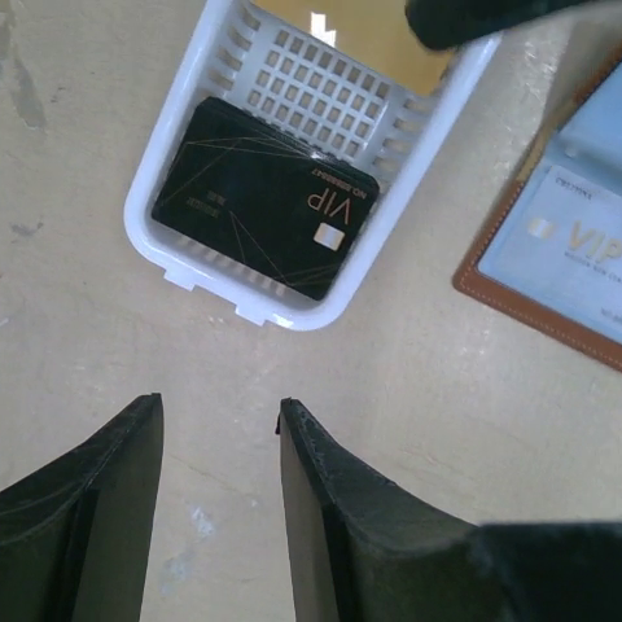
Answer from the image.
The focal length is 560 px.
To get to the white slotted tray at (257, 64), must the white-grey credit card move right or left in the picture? left
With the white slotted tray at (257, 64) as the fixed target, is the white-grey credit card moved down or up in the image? up
